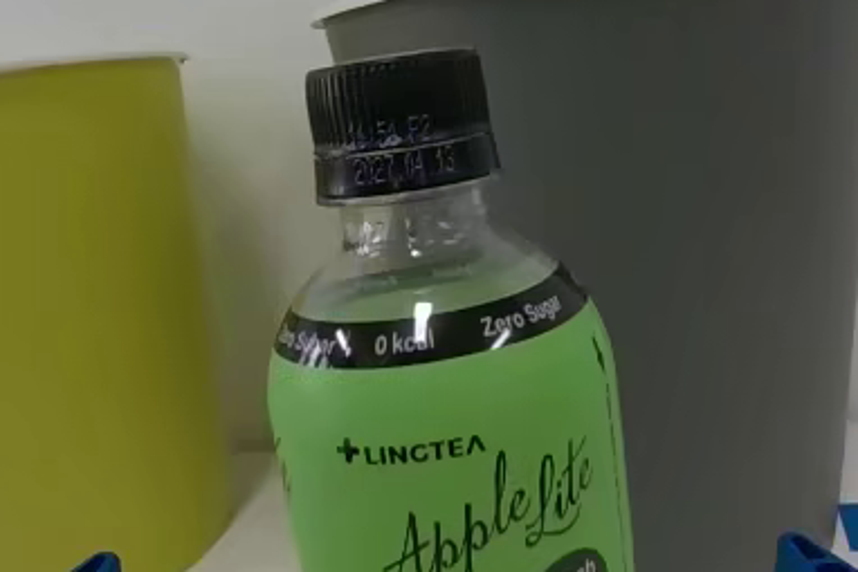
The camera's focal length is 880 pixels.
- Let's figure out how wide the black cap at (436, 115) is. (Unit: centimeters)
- 2.0 centimeters
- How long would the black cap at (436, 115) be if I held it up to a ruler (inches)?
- 1.1 inches
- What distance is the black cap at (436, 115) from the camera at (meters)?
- 0.136 meters
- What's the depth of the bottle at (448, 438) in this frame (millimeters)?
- 132 millimeters
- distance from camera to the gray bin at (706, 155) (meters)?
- 0.254 meters
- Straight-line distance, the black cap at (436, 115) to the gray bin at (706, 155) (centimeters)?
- 14.2 centimeters
